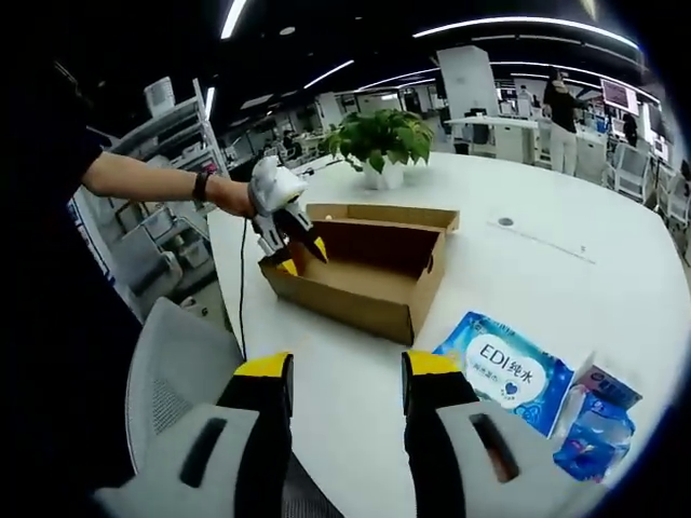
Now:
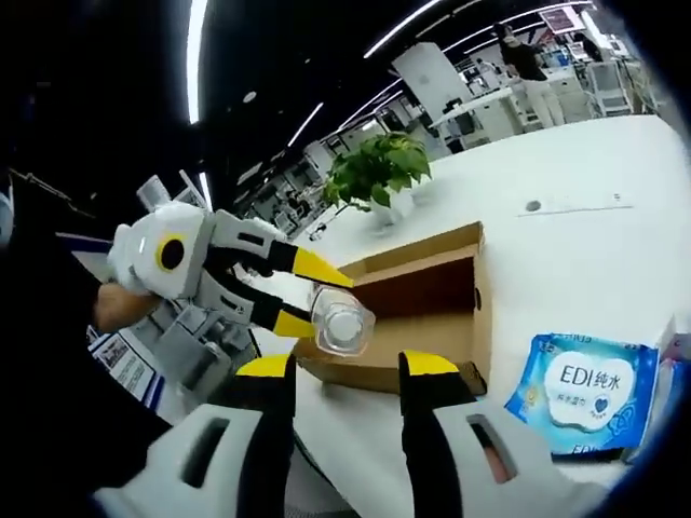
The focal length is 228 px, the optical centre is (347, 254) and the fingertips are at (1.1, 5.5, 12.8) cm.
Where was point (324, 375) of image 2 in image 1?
[281, 290]
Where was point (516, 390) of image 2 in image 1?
[441, 345]
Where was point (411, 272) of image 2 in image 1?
[383, 226]
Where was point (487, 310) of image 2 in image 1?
[436, 277]
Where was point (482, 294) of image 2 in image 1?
[435, 261]
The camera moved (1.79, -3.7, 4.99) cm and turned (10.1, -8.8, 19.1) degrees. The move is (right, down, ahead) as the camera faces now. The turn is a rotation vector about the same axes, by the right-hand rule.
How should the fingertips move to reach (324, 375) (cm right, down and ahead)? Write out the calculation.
Same point in image 1: (281, 290)
Lens distortion: too large to triangulate
Estimated depth ≈ 34.1 cm
Right of the camera ≈ -3.8 cm
Down from the camera ≈ 20.1 cm
From the fingertips = (right, down, depth) - fingertips = (-3.8, 20.1, 34.1) - (1.1, 5.5, 12.8) = (-4.9, 14.6, 21.3) cm
Between the fingers? no
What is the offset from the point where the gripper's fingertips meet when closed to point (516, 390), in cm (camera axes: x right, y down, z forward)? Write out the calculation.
Same point in image 1: (441, 345)
Lens distortion: too large to triangulate
Estimated depth ≈ 13.8 cm
Right of the camera ≈ 15.7 cm
Down from the camera ≈ 12.6 cm
From the fingertips = (right, down, depth) - fingertips = (15.7, 12.6, 13.8) - (1.1, 5.5, 12.8) = (14.6, 7.1, 1.0) cm
Between the fingers? no
